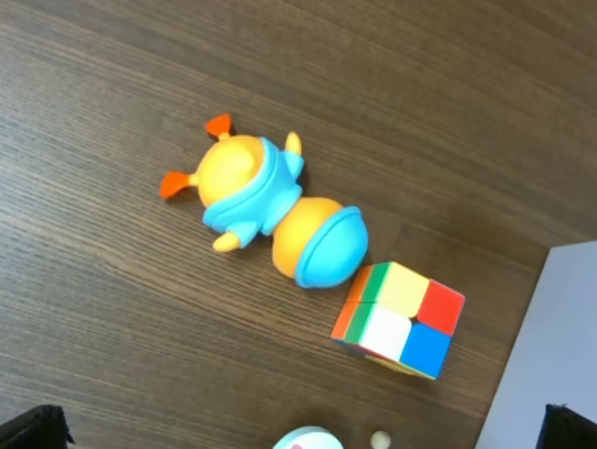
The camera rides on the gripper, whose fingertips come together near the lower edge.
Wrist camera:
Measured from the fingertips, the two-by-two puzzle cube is 17.7cm away.
